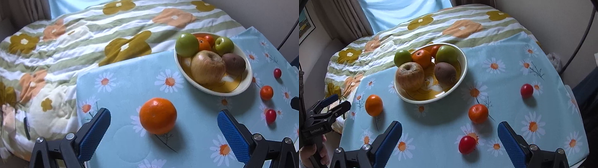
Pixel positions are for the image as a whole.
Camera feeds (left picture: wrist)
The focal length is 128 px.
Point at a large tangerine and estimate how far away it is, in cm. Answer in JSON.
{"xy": [157, 115], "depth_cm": 17.9}
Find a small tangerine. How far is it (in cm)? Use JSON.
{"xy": [266, 92], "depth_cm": 23.4}
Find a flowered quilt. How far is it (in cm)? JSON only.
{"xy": [83, 39], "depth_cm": 63.8}
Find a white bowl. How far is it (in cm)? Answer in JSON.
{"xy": [244, 89], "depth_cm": 22.5}
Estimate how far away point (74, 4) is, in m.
0.973
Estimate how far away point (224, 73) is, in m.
0.227
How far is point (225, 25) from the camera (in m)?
0.738
